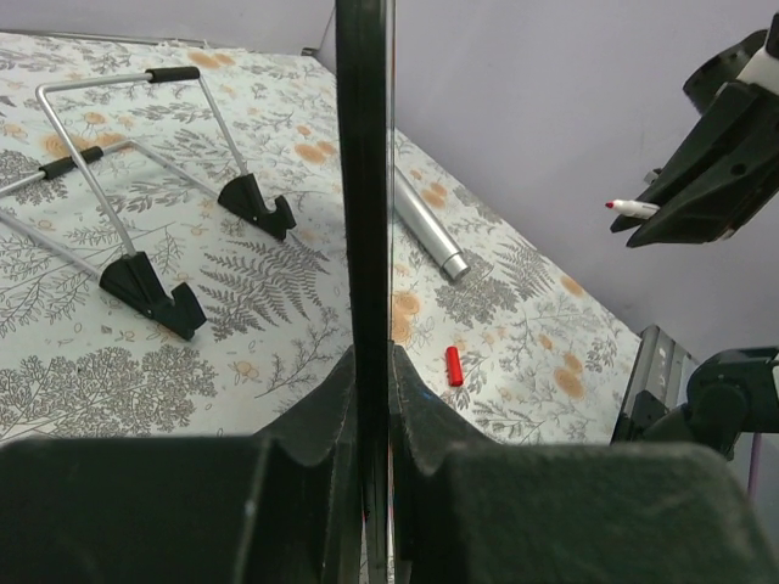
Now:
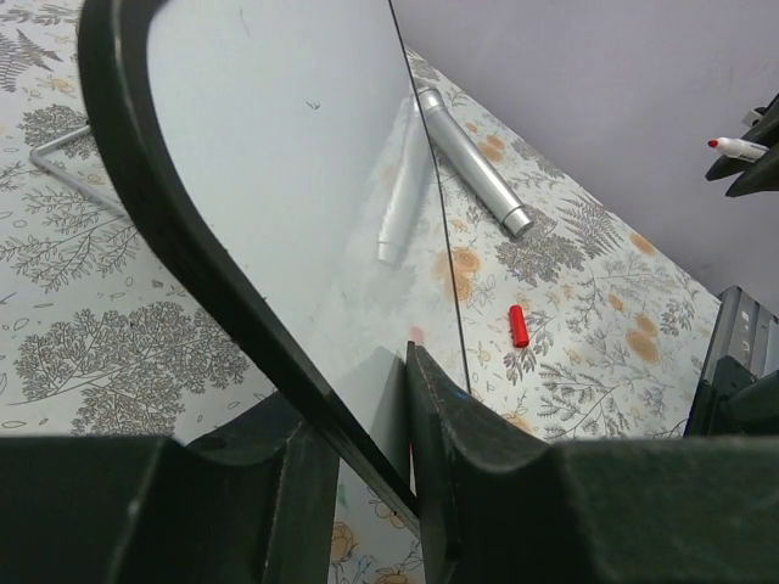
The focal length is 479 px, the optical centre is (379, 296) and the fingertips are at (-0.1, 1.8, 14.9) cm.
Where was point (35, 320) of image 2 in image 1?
out of view
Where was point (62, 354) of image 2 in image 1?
[7, 401]
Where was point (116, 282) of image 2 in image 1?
[64, 329]
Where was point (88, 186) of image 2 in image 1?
[38, 233]
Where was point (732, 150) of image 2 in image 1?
[626, 210]
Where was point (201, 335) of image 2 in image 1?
[149, 379]
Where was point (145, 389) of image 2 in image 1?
[91, 434]
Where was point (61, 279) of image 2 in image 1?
[8, 326]
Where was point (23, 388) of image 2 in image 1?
out of view
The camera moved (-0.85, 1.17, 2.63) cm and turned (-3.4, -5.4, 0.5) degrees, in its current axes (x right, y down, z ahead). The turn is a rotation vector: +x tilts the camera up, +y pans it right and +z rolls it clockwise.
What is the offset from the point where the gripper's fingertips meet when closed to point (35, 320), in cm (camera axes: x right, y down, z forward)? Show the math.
In image 1: out of view, so can't triangulate
Depth by eye ≈ 25.2 cm
Right of the camera ≈ -18.4 cm
Down from the camera ≈ 1.3 cm
Offset = (right, down, depth) - fingertips = (-18.4, 1.3, 25.2) - (-0.1, 1.8, 14.9) = (-18.3, -0.5, 10.3) cm
Between the fingers? no
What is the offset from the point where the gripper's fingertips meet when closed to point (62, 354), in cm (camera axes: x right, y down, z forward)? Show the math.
In image 1: (7, 401)
Lens distortion: small, but the shift is too small to rely on once the turn is undone
Depth by eye ≈ 24.6 cm
Right of the camera ≈ -16.5 cm
Down from the camera ≈ 3.0 cm
Offset = (right, down, depth) - fingertips = (-16.5, 3.0, 24.6) - (-0.1, 1.8, 14.9) = (-16.4, 1.2, 9.7) cm
Between the fingers? no
